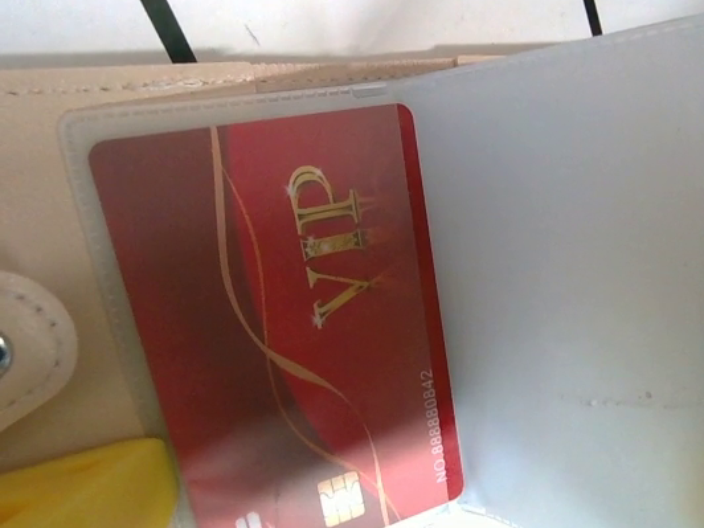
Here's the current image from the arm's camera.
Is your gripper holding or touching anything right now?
I can't clearly see my gripper in this view, so I can't tell whether it is holding or touching anything.
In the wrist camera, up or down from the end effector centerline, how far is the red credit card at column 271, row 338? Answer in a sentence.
The TCP, moving up or down in the tool frame to center on the red credit card at column 271, row 338, needs to go 0.8 in up.
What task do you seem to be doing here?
It may be putting a card into a clear sleeve of a wallet or card holder, or taking it out, but a single photo doesn't make that certain.
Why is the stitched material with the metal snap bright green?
It isn't green; the stitched material with the metal snap is beige.
